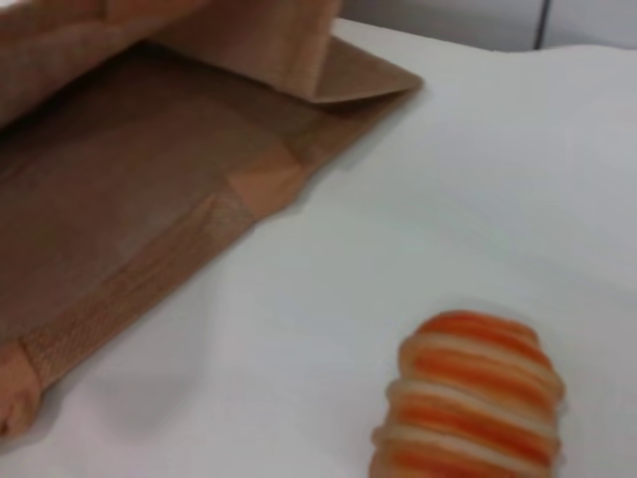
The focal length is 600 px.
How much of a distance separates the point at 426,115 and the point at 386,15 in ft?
0.356

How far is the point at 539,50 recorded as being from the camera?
373mm

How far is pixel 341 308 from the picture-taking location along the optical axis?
28.3 cm

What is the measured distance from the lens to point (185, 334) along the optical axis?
0.287m

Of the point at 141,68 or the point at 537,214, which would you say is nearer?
the point at 537,214

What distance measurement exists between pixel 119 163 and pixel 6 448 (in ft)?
0.529

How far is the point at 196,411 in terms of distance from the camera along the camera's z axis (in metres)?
0.265

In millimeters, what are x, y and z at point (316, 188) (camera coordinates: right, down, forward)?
(-5, -28, 325)

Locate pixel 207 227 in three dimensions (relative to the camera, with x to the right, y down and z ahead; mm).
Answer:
(-62, -7, 317)

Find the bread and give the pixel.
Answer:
[473,403]

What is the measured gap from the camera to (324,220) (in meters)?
0.312

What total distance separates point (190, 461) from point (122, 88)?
0.802 ft

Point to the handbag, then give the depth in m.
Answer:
(130, 199), 0.335 m

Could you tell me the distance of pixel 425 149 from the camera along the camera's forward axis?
0.329m

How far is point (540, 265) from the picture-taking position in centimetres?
28.0

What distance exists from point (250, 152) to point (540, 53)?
181 millimetres

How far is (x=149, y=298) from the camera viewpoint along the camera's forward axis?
298mm

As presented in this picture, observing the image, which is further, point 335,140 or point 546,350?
point 335,140
